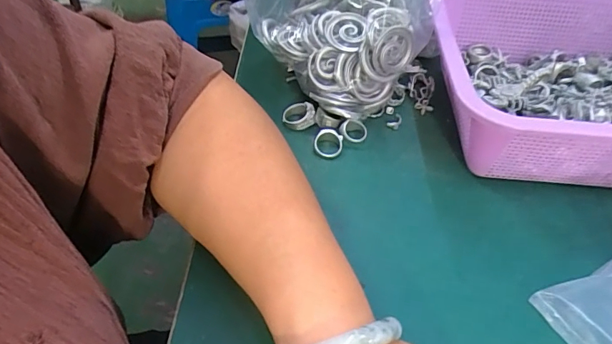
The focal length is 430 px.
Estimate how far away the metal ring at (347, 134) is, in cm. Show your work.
Opposite edges: (339, 131), (367, 131)
Real span ≈ 2.4 cm
Apparent span = 367 - 339 = 28 px
Depth = focal length × real span / apparent span = 430 × 2.4 / 28 = 36.9 cm
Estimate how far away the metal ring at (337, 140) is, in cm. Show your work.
Opposite edges: (328, 128), (328, 159)
Real span ≈ 2.5 cm
Apparent span = 159 - 128 = 31 px
Depth = focal length × real span / apparent span = 430 × 2.5 / 31 = 34.7 cm
